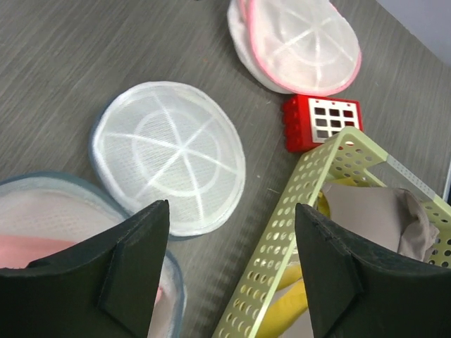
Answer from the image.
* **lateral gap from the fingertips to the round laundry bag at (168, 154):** Left by 6.0 cm.
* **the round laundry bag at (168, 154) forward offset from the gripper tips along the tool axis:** 11.3 cm.
